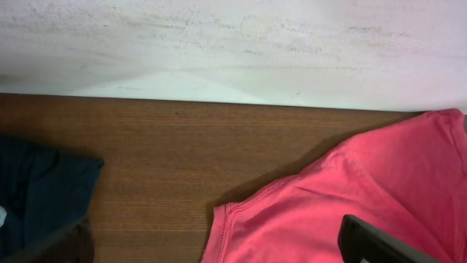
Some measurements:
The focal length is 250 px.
Prompt: Would tapping the T-shirt near (x=387, y=179) from the left move it closer to the middle of the image?
Response: no

Prompt: On which side should I place a label so it sits over the dark garment near (x=38, y=181), right or left?
Response: left

